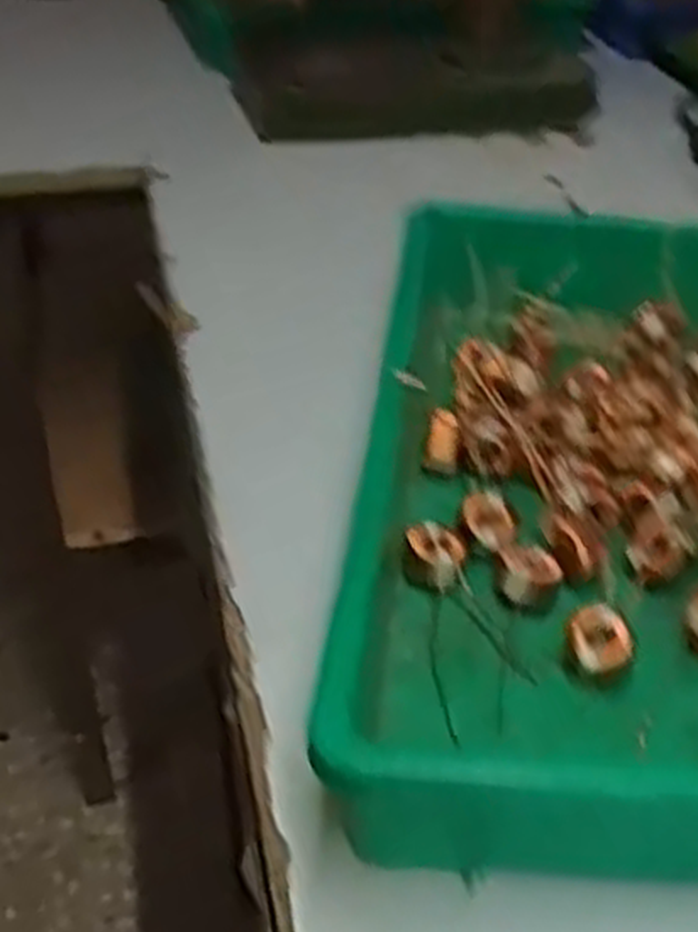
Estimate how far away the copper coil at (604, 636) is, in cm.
39.7
